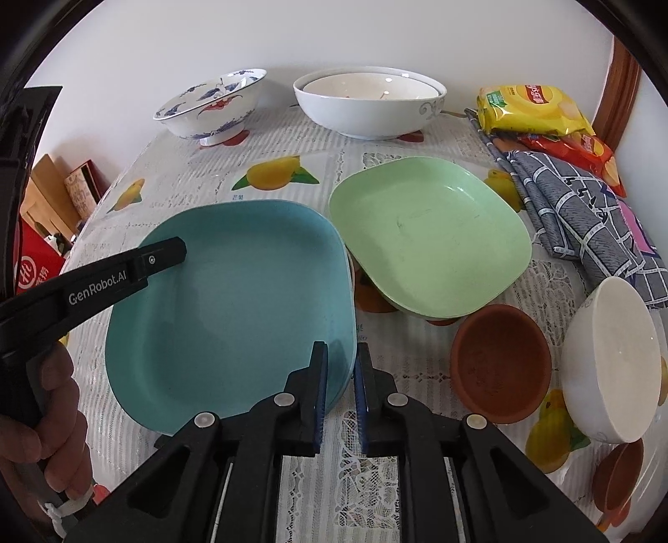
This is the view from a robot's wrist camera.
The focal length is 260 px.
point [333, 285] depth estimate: 14.7 cm.
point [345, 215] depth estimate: 19.4 cm.
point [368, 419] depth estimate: 7.1 cm.
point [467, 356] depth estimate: 13.3 cm.
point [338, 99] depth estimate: 20.7 cm.
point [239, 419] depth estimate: 7.0 cm.
